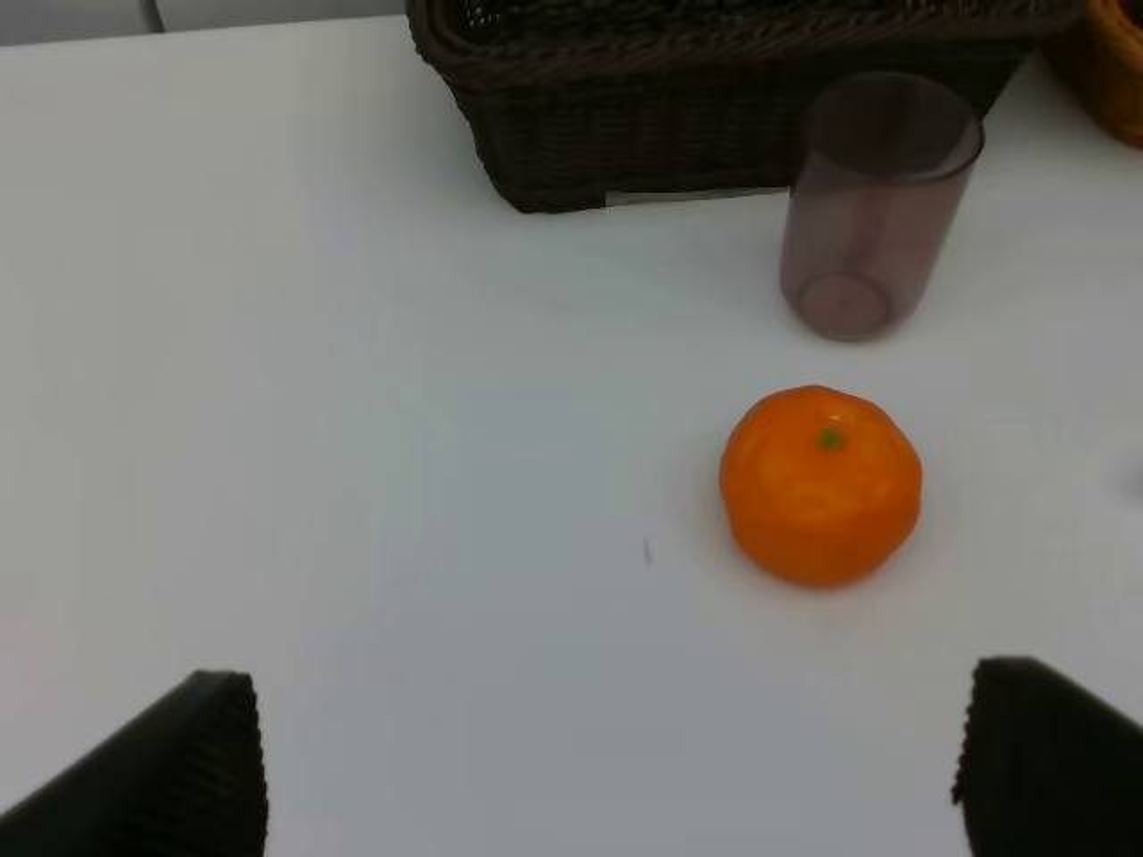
Does dragging the orange @ 822,484 rightward take it away from the middle of the image?
yes
If the robot must leave behind whichever item appears nearer the top of the photo, which of the orange @ 822,484 or the cup does it take?
the orange
If the cup were pushed sideways toward the image's middle, would it go right or left?
left
